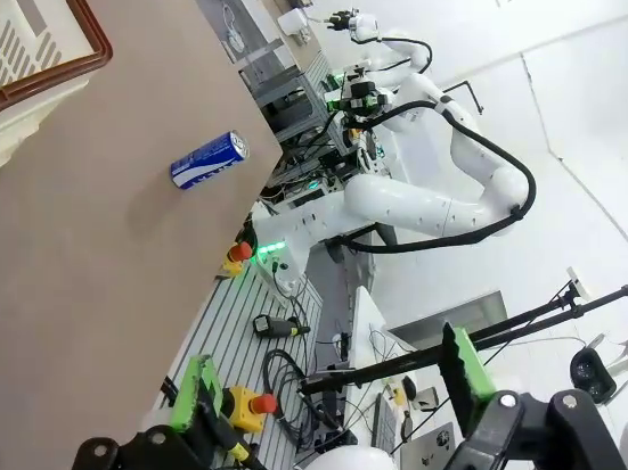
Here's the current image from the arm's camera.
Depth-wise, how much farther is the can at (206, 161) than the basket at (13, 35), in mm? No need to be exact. ~355 mm.
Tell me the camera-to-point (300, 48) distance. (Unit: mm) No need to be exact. ~2603 mm.
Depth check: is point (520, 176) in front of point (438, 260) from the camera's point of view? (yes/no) Yes.
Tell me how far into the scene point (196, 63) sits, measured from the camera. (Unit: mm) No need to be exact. ~865 mm.
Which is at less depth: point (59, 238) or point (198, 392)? Point (198, 392).
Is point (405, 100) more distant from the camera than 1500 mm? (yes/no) No.
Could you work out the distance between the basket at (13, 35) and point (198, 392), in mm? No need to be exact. ~387 mm.
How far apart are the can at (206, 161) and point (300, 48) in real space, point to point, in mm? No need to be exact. ~2274 mm.
